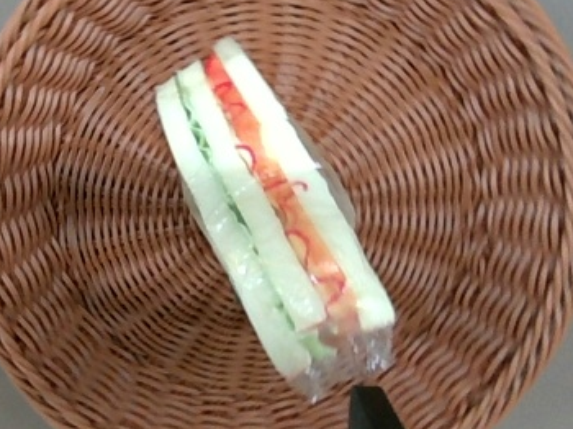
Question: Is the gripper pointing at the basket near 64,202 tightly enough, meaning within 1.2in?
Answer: No

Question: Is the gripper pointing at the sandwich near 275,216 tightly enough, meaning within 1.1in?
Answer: No

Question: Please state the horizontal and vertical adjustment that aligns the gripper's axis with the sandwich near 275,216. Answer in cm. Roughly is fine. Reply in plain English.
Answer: The sideways and vertical offset from the gripper's axis to the sandwich near 275,216 is 4cm right and 3cm up.

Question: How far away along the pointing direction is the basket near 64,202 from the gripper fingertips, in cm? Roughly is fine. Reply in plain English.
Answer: The approach-axis offset between the TCP and the basket near 64,202 is 18cm.

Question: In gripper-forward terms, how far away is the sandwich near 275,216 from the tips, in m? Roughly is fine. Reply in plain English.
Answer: The forward offset of the sandwich near 275,216 from the gripper's fingertips along the gripper's axis is 0.08m.

